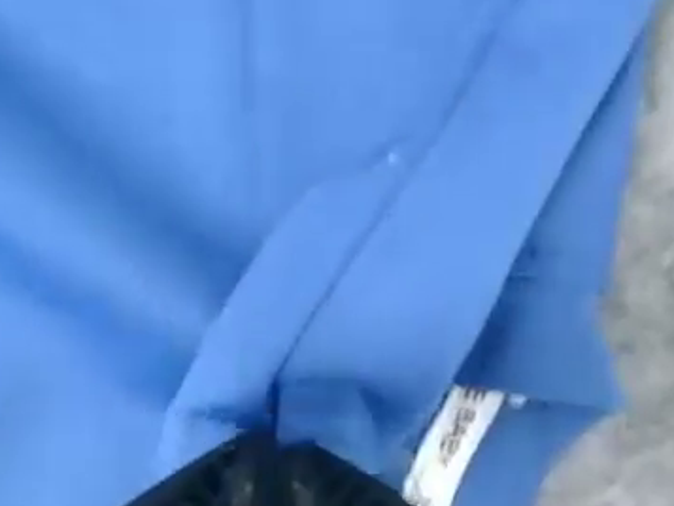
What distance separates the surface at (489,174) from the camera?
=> 13.2cm
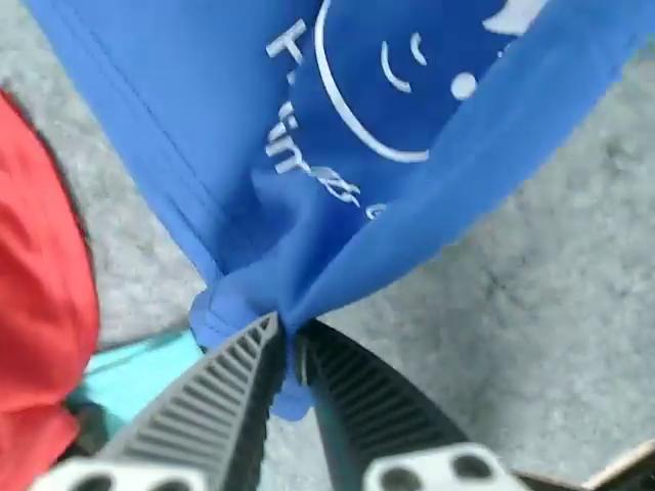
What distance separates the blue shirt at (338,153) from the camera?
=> 19.8cm
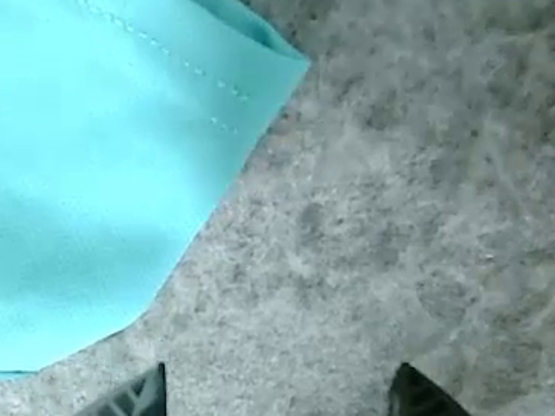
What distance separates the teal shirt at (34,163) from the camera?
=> 13.8cm
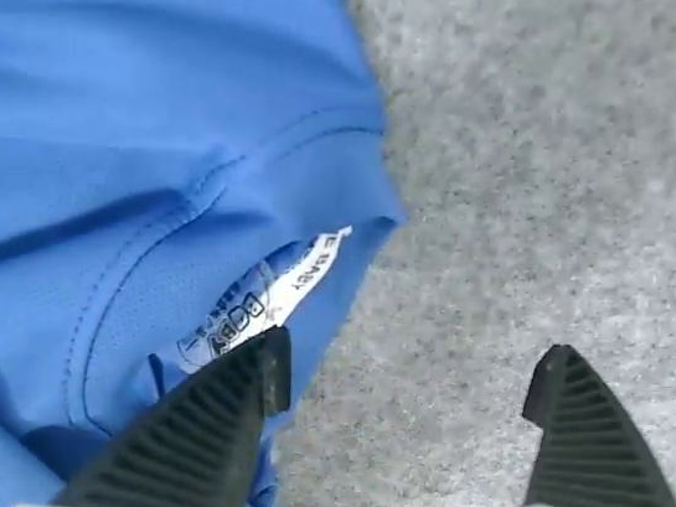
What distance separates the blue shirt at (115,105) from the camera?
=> 12.1cm
